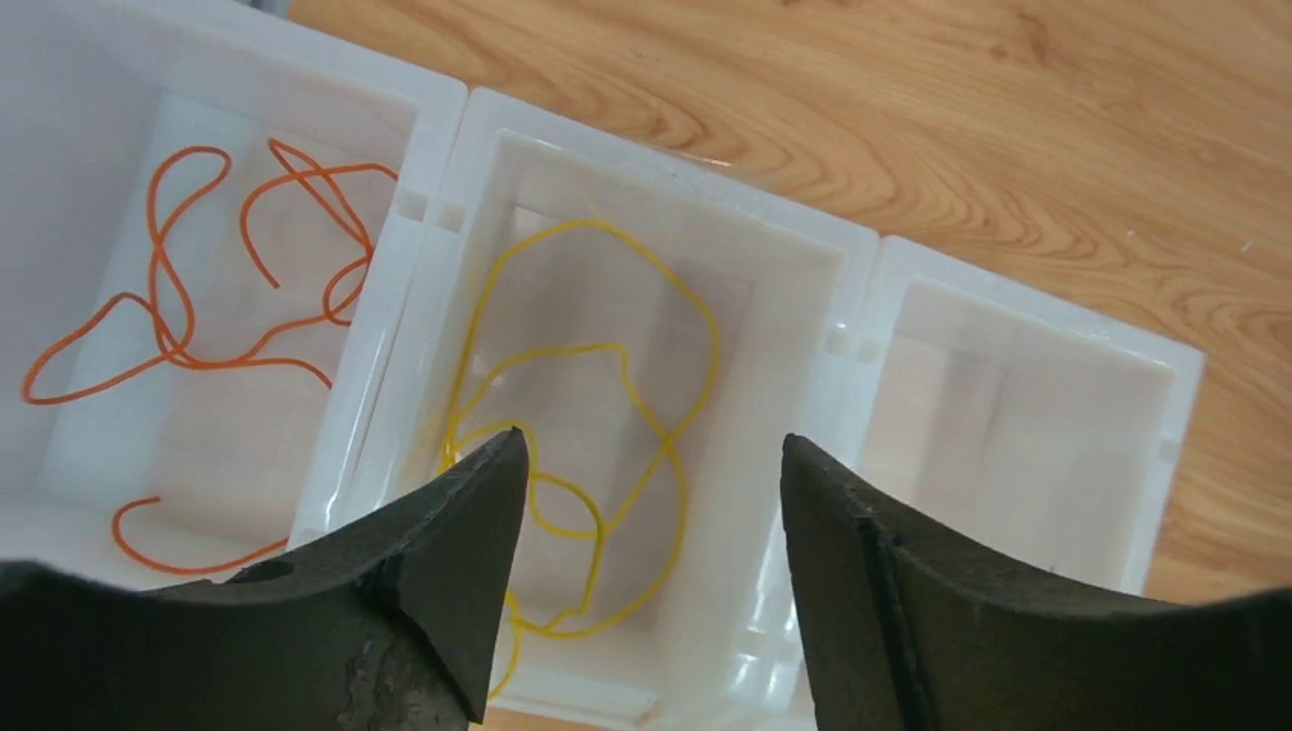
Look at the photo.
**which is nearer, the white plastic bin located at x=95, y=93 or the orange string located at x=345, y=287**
The white plastic bin

